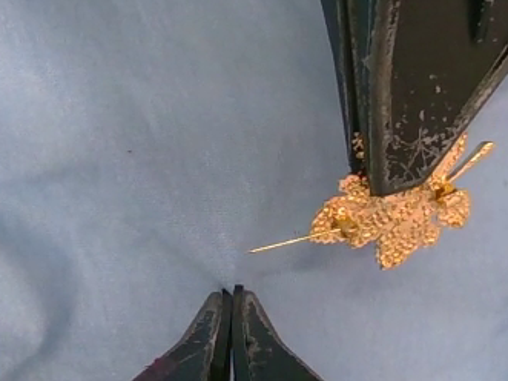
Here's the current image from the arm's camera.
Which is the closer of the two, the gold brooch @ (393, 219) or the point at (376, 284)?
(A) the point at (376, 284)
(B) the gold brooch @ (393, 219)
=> (B)
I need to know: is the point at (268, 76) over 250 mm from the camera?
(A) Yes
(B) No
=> (B)
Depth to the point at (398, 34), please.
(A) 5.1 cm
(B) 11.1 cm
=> (B)
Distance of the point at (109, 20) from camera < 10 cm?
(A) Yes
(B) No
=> (B)
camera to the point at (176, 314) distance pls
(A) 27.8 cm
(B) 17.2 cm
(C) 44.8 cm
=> (B)
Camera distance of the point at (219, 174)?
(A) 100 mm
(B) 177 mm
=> (B)
